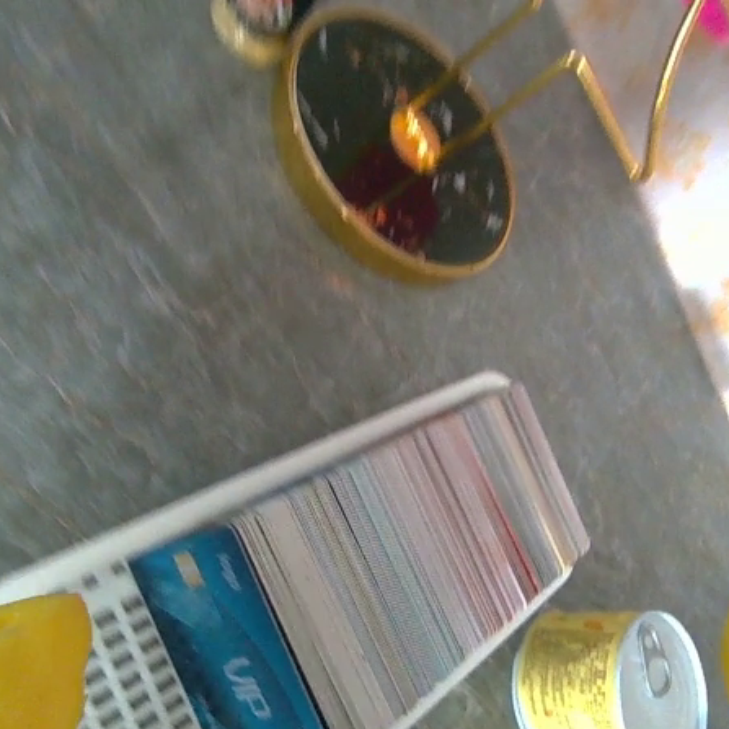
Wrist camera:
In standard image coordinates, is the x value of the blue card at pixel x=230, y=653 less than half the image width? Yes
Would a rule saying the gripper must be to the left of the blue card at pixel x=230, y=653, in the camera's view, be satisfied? No
